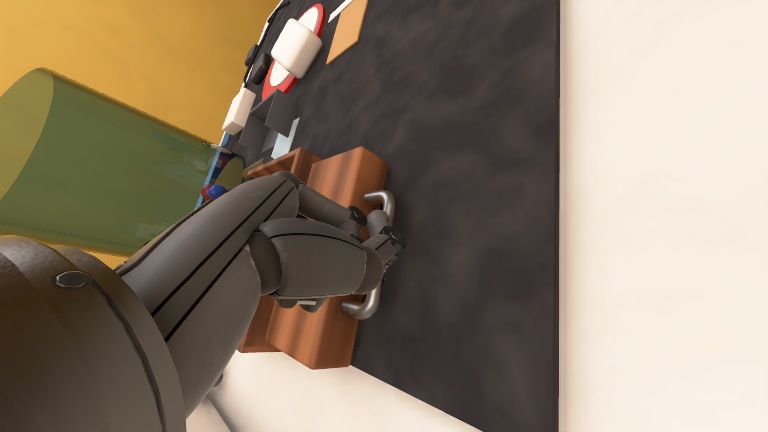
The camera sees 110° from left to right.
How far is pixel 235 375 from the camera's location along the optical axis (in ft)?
1.337

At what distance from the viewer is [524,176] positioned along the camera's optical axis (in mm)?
190

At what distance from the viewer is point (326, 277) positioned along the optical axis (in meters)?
0.084

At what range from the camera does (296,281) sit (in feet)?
0.257

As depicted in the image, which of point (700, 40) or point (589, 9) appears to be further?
point (589, 9)

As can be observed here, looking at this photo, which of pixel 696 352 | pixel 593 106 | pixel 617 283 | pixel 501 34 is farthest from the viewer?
pixel 501 34

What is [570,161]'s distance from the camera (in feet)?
0.610

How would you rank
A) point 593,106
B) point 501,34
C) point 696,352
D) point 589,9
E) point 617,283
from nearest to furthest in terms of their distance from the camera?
point 696,352, point 617,283, point 593,106, point 589,9, point 501,34

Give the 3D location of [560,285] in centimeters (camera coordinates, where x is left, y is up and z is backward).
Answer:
(-10.9, -4.3, -16.8)

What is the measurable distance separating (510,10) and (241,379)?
1.808ft

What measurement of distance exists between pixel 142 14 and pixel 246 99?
129.7cm

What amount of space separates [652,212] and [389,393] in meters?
0.219

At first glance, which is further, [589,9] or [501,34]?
[501,34]

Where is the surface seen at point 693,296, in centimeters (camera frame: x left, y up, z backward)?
(-14.9, -3.9, -13.0)

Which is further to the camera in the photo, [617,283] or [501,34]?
[501,34]

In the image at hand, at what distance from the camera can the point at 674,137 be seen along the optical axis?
6.03 inches

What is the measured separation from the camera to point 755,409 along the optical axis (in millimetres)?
110

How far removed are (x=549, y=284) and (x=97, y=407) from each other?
0.184 meters

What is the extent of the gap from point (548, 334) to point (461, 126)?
174 mm

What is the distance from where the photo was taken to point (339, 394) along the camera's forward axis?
25.9cm

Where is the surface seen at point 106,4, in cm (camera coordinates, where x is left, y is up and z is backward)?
(137.8, 105.0, -134.6)

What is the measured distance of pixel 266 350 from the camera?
0.271 meters

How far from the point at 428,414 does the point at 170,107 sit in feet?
6.362
